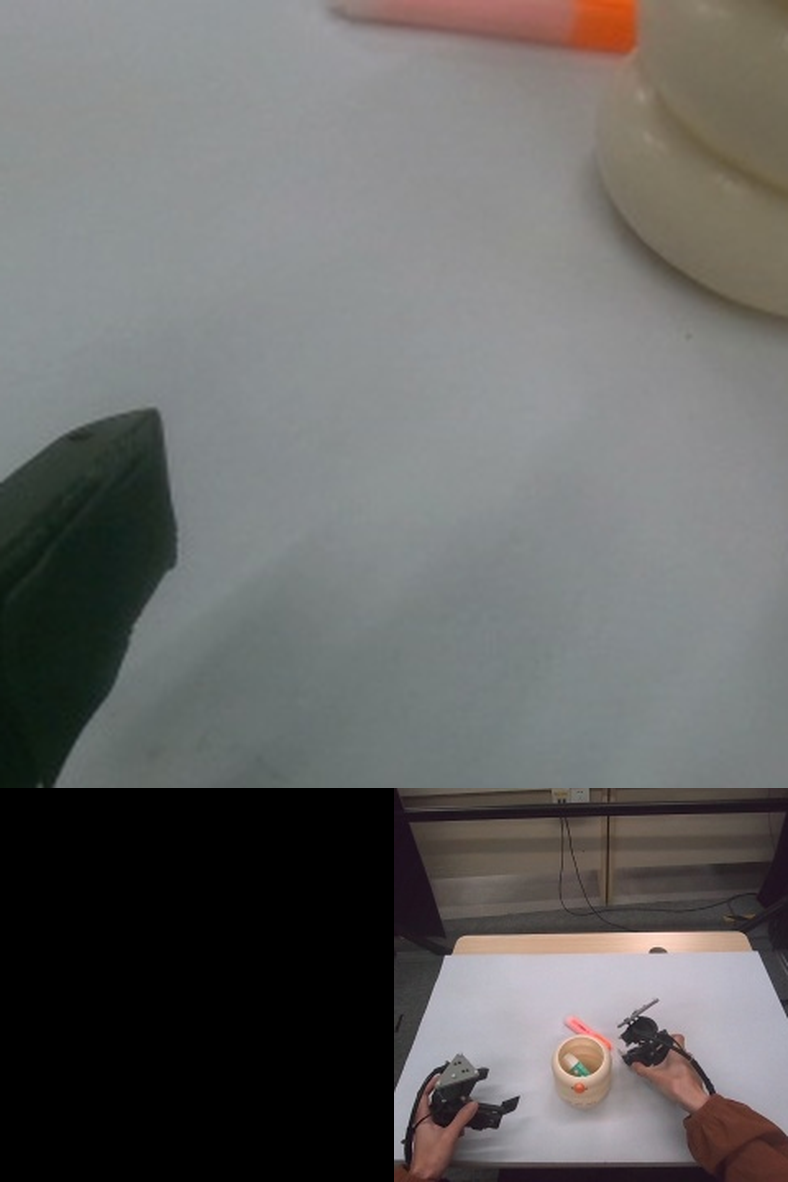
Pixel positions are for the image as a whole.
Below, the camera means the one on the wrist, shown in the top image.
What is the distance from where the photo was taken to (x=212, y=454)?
0.461 ft

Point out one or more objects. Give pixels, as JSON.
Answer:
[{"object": "highlighter", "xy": [494, 17]}]

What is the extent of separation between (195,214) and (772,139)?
131 mm

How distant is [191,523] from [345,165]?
10.8 cm

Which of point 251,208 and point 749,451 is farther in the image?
point 251,208

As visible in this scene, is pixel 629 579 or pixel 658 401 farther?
pixel 658 401

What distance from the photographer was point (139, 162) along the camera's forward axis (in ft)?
0.619

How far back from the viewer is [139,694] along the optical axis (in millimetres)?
115

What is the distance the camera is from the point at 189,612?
12.3 centimetres

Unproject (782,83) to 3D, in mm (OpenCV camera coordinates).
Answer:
(72, -57, 128)

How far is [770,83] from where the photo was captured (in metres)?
0.130

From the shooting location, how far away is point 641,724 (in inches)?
4.60

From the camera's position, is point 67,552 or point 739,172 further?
point 739,172

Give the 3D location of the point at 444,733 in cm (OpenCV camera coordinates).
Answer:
(0.8, 5.5, 11.4)

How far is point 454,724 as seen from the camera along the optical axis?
115 mm

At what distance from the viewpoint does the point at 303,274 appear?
170 millimetres

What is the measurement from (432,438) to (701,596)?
0.059 metres

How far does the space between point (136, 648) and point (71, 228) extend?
0.343ft
